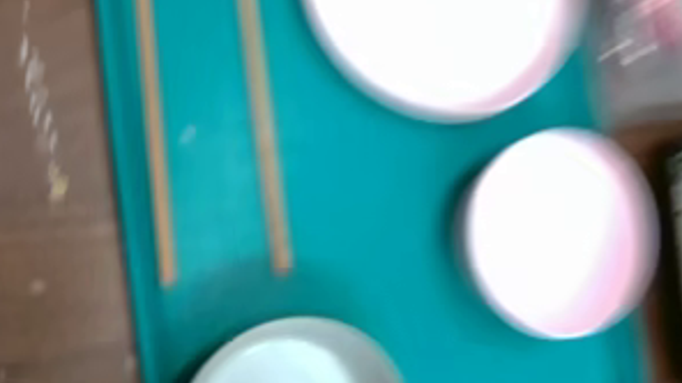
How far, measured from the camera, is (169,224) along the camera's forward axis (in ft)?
1.346

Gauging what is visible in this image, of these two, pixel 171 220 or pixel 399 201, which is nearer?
pixel 171 220

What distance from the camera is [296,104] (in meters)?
0.437

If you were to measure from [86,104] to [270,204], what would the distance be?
112 millimetres

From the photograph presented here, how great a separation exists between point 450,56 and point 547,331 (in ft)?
0.575

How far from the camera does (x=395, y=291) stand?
1.460 feet

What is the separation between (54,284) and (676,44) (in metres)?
0.377

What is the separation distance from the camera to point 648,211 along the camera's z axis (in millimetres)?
505

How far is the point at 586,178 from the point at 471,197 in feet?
0.288

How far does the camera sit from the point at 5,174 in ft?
1.290

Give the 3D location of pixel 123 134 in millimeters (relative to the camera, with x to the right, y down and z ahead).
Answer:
(-114, -30, 400)

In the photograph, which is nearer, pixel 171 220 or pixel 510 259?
pixel 171 220

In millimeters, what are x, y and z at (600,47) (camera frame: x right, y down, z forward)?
(175, -97, 492)

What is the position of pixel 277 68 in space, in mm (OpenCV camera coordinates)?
(-36, -72, 436)

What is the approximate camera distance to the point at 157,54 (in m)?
0.416

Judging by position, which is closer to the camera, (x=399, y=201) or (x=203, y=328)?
(x=203, y=328)

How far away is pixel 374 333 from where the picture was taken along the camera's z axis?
1.441 ft

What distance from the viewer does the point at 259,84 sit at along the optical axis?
42.9cm

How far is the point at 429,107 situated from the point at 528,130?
7.9 cm

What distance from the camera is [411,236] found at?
451 mm

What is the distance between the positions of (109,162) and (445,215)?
19.7 cm
